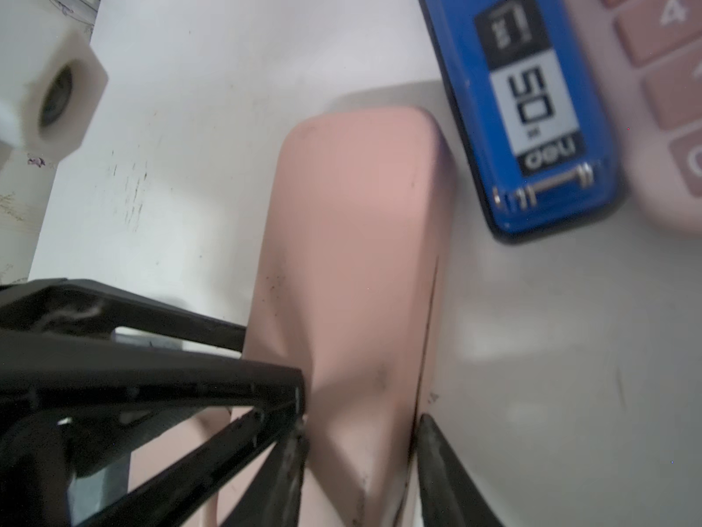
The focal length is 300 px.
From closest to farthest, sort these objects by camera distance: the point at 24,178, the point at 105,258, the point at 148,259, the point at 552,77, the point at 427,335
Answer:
the point at 552,77 < the point at 427,335 < the point at 148,259 < the point at 105,258 < the point at 24,178

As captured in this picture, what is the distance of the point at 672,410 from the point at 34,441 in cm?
14.6

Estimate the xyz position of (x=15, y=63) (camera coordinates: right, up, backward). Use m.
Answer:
(-0.079, 0.043, -0.068)

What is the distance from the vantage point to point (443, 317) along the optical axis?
4.18 inches

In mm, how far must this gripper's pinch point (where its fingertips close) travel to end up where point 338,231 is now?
60

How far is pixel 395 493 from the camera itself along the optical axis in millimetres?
91

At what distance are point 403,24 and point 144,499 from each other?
17.5 centimetres

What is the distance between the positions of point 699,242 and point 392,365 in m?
0.08

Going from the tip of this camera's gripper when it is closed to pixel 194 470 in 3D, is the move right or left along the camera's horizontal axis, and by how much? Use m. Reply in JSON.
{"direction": "left", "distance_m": 0.043}

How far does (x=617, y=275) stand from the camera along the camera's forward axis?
0.266ft

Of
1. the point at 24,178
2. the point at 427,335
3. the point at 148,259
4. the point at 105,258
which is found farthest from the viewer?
the point at 24,178

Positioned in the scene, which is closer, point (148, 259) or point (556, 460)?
point (556, 460)

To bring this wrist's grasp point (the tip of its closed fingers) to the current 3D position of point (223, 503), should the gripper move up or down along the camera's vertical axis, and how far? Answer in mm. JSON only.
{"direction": "down", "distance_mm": 38}

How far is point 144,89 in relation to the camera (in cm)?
28.0

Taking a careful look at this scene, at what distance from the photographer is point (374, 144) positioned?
97 millimetres

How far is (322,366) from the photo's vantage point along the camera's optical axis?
3.74 inches

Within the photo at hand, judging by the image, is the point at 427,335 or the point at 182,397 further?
the point at 427,335

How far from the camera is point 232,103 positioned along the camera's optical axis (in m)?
0.19

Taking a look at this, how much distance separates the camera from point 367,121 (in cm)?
9.9

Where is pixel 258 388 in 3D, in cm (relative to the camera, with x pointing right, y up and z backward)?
(-2.7, -3.4, -8.7)

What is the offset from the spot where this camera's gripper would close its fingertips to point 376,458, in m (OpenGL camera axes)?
(0.007, -0.001, 0.013)

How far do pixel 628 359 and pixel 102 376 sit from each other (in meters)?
0.13

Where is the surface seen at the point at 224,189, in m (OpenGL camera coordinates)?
(-0.080, 0.044, -0.186)

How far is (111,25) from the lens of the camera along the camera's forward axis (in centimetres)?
36.8

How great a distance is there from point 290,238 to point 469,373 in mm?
76

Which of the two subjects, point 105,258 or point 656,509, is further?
point 105,258

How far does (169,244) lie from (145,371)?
0.17 meters
